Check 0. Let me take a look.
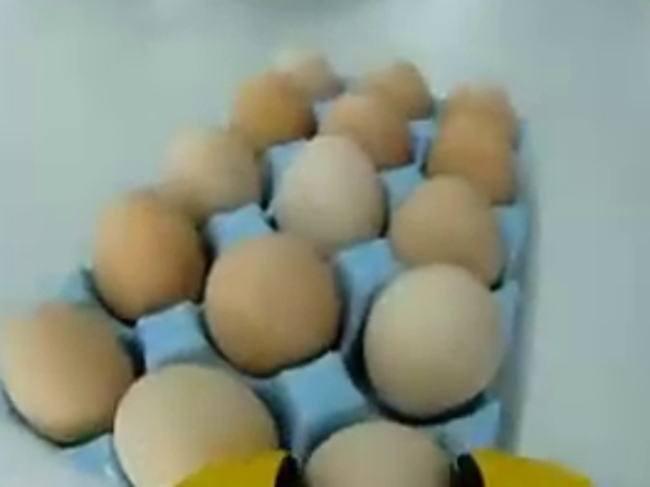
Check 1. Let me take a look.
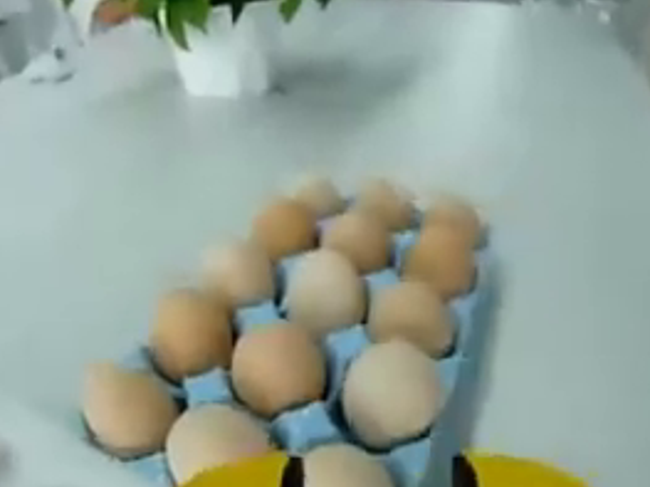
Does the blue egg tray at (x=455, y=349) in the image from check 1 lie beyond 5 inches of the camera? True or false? true
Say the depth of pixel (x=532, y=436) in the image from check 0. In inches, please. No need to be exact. 7 inches
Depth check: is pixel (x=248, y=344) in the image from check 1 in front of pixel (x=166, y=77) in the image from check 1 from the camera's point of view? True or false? true
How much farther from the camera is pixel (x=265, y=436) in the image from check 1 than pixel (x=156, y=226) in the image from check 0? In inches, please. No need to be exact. 1 inch
